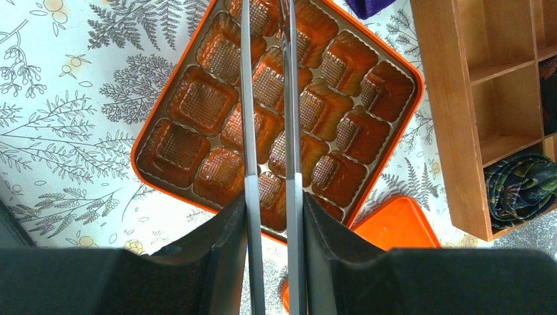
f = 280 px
Input: Suppose a fan blew on the orange lid near x=395, y=228 from the side that faces the centre of the picture. Which way would it get pushed, left or right?
Output: right
Input: If the camera had to face away from the orange lid near x=395, y=228, which way would it rotate, left or right?
Output: left
